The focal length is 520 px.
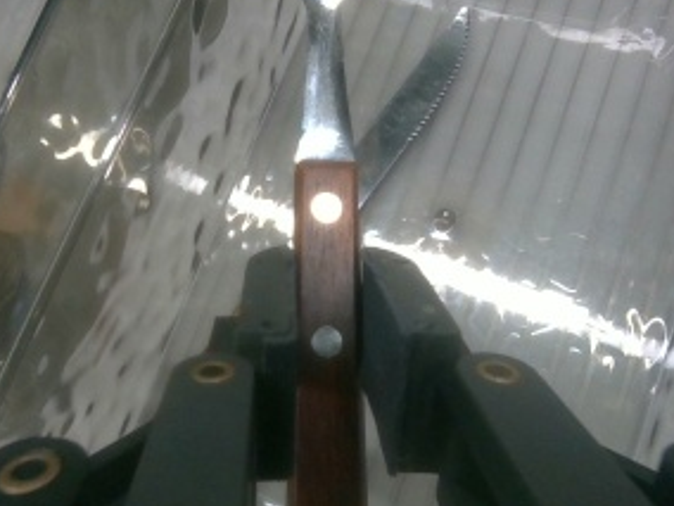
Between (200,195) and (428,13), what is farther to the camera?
(428,13)

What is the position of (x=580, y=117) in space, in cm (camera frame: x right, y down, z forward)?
(8.3, -4.7, 18.7)

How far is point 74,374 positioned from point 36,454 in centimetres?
8.6

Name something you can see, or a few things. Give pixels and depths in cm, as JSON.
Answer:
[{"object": "serrated steel knife", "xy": [414, 93], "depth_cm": 19.3}, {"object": "steel fork", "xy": [326, 314], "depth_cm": 8.6}]

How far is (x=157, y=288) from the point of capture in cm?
16.1

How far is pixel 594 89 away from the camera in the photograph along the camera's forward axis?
189 millimetres

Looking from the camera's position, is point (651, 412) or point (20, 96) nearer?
point (20, 96)

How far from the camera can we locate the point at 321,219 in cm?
8.8

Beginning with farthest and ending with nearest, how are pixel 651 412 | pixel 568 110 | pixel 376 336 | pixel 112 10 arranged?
pixel 568 110 > pixel 651 412 > pixel 112 10 > pixel 376 336

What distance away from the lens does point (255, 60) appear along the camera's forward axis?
171 millimetres

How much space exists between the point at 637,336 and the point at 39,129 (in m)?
0.187

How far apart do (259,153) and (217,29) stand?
5.7 centimetres

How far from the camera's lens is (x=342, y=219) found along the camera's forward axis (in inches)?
3.46

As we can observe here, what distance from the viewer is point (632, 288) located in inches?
6.85

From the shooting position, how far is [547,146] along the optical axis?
0.609 feet

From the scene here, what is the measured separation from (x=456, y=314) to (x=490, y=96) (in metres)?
0.079

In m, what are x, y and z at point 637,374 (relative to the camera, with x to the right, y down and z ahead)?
(0.092, 0.037, 0.169)

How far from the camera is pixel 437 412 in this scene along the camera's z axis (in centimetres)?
7.3
